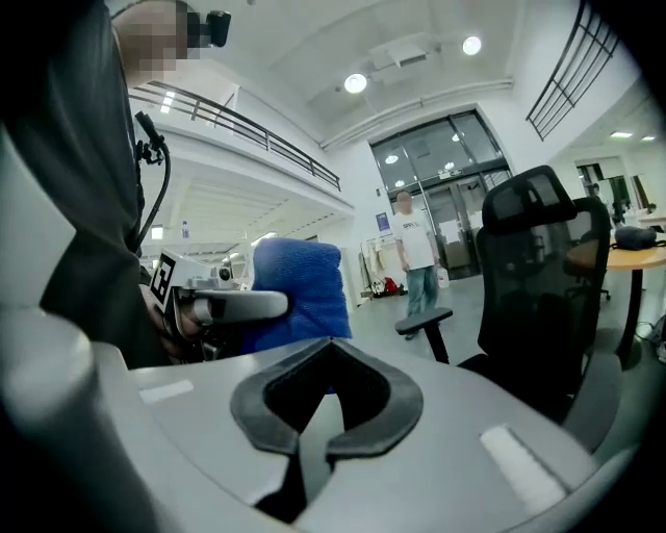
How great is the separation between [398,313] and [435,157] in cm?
406.0

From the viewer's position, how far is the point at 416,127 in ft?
11.014

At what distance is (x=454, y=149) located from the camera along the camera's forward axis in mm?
3033

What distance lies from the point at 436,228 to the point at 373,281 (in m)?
2.130

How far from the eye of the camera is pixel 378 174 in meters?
3.899

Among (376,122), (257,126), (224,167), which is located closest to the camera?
(224,167)

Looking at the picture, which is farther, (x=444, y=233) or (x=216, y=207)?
(x=444, y=233)

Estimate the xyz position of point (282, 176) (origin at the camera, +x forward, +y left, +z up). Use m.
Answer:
(2.157, 0.804, 1.293)

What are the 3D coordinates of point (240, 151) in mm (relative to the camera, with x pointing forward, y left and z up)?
(1482, 1127, 1312)

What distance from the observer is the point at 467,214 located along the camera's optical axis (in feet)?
10.270

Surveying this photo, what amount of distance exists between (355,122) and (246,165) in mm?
3818

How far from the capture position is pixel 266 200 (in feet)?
8.998

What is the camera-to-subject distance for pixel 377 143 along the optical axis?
4.016 metres

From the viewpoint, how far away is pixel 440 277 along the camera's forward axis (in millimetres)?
3133

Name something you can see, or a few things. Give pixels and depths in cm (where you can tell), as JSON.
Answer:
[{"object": "armrest", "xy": [424, 319], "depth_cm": 50.7}, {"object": "cloth", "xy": [301, 292], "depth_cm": 14.5}, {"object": "chair", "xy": [541, 280]}]

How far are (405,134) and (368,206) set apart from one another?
250.3 centimetres

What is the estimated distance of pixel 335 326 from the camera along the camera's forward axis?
0.463ft

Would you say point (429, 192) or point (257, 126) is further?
point (429, 192)
